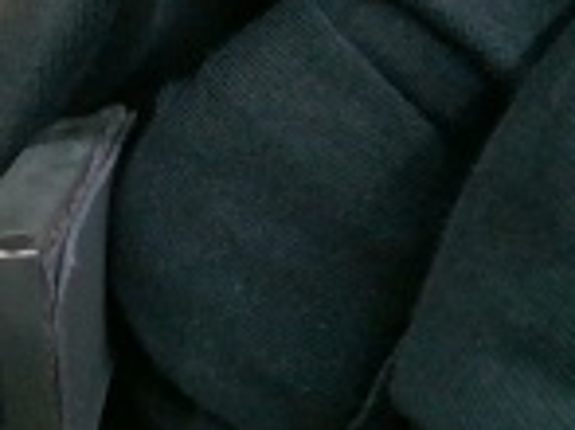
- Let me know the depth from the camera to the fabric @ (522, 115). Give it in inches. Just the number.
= 2.8
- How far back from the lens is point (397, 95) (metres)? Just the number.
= 0.080
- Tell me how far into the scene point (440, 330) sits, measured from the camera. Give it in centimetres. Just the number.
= 7.3
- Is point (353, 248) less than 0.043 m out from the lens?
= no
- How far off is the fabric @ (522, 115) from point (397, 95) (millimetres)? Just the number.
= 14
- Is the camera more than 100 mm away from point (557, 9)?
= no
